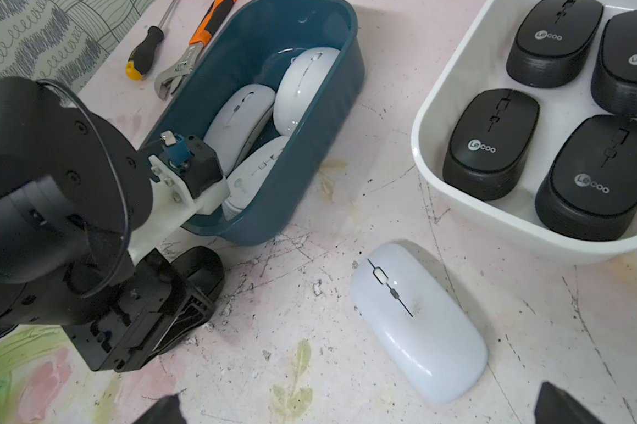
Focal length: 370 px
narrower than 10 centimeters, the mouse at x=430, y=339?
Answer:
Yes
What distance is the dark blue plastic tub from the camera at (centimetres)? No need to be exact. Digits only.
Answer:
41
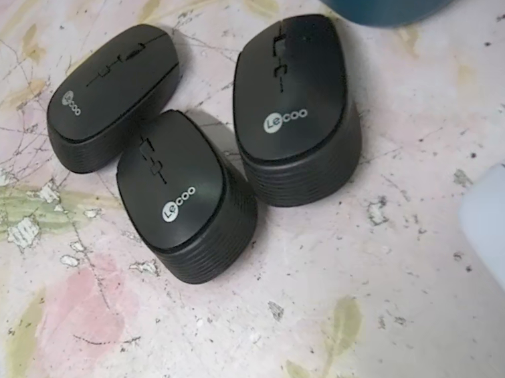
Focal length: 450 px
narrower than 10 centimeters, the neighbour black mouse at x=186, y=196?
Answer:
Yes
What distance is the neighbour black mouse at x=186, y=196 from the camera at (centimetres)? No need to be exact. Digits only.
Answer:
22
